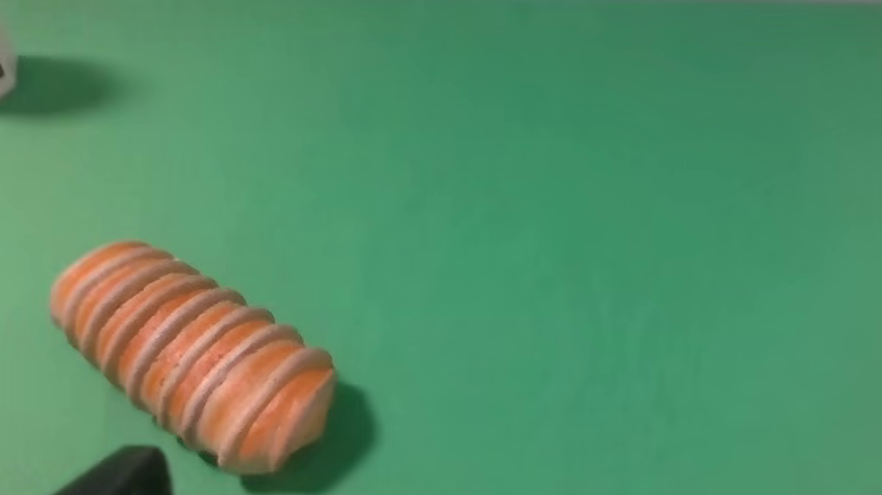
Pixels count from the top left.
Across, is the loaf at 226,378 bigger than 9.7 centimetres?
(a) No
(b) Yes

(a)

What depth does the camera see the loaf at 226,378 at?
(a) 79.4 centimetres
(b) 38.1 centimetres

(b)

